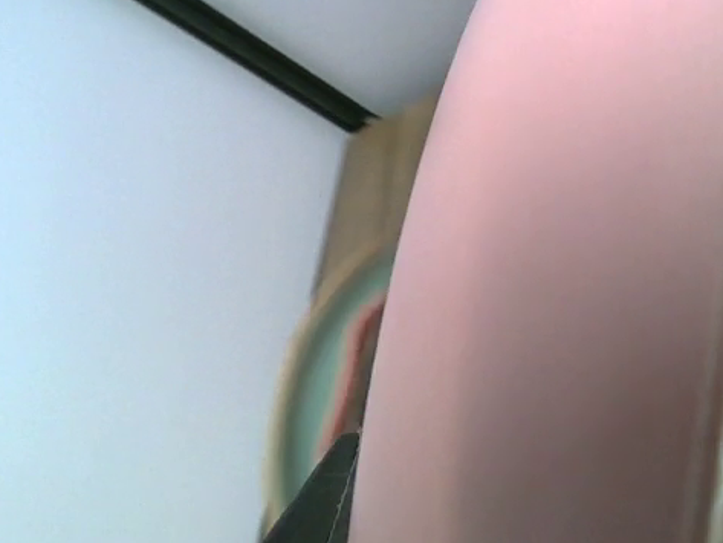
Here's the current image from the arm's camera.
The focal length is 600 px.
Prompt: In terms of depth, which comes first from the camera: the pink plate seen at column 578, row 259 or the racked plates seen at column 309, row 383?
Response: the pink plate

Prompt: depth check: the point at column 538, row 311 vs the point at column 71, row 490, which is farther
Response: the point at column 71, row 490

Prompt: Is the point at column 83, row 69 less than 1 m from the camera?
Response: yes

